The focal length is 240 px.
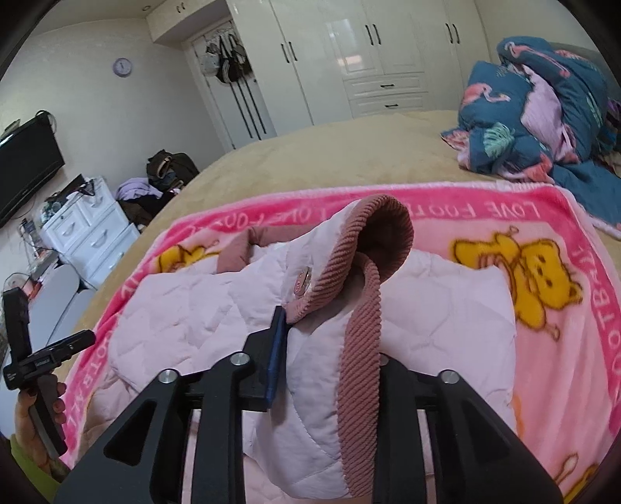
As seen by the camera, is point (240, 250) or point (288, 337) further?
point (240, 250)

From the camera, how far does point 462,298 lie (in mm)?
194

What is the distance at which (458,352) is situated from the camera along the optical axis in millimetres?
159

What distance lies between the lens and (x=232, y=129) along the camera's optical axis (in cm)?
282.3

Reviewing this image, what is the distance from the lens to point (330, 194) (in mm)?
510

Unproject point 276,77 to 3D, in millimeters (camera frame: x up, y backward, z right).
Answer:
(1713, -1815, -305)

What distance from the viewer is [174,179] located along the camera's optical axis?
1.731 metres

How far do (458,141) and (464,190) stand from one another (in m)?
0.343

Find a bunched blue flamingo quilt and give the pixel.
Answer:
(543, 109)

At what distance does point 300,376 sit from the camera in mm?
82

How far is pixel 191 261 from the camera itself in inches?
18.72

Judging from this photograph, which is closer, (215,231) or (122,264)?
(215,231)

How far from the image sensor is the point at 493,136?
389 mm

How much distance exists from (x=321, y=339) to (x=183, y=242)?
0.505 meters

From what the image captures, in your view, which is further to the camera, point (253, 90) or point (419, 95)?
point (253, 90)

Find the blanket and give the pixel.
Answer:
(543, 349)

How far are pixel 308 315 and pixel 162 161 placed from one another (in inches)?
88.25

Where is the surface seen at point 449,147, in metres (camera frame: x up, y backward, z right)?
(0.355, -0.632, 0.466)

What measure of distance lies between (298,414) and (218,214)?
0.598m
